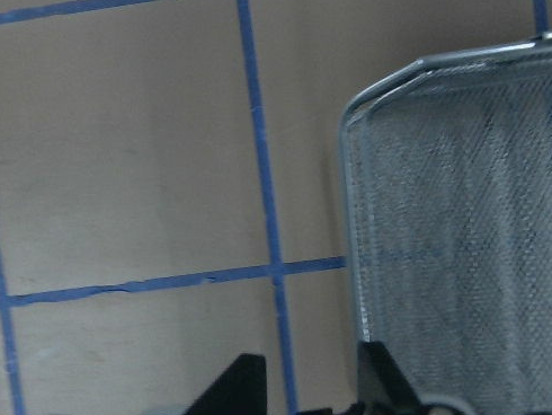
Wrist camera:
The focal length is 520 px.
Measured from the camera, the surface at (371, 65) is 0.418 m away.
As far as I can tell, the surface at (234, 394) is 0.127 m from the camera.
Looking through the camera, the surface at (150, 127) is about 0.430 m away.
As far as I can tell, the surface at (78, 303) is 0.449 m from the camera.
The distance separating the surface at (231, 50) and the surface at (177, 245) is roughly 0.167 m.
In camera coordinates, the surface at (231, 50) has a depth of 0.421 m.
The 3D distance between the surface at (150, 127) and the surface at (234, 394) comes to 0.336 m.
